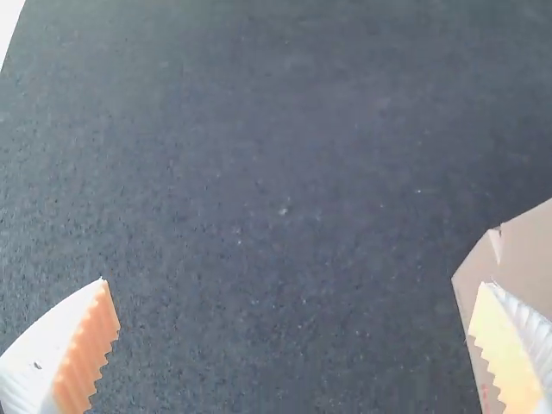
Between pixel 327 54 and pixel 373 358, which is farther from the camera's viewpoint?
pixel 327 54

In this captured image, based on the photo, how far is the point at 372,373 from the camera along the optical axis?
10.76 inches

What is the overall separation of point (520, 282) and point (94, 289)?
0.179 m

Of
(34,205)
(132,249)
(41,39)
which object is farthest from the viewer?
(41,39)

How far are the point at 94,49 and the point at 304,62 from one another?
8.49 inches

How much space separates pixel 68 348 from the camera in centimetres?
9.5

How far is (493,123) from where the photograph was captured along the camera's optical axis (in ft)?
1.120

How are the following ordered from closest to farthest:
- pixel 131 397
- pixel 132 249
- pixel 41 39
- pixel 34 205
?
pixel 131 397, pixel 132 249, pixel 34 205, pixel 41 39

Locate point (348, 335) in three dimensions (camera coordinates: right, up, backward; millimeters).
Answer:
(31, -74, -284)

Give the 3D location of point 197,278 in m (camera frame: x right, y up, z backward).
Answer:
(-0.065, -0.041, -0.306)

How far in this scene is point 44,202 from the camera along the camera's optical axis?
34.0 centimetres

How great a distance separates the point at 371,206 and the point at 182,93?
181 mm

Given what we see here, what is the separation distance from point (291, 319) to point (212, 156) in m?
0.133

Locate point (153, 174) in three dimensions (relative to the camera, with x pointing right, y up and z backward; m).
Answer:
(-0.107, 0.031, -0.341)

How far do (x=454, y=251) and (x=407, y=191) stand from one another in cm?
5.4

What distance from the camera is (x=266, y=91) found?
366 mm

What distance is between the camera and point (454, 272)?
29.5 cm

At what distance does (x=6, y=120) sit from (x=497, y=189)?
452mm

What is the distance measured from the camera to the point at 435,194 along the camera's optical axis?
0.319 meters

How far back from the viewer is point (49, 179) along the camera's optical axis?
1.144ft

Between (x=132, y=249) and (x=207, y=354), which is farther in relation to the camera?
(x=132, y=249)

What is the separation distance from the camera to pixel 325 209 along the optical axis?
32.0 centimetres

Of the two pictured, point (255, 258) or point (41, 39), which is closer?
point (255, 258)
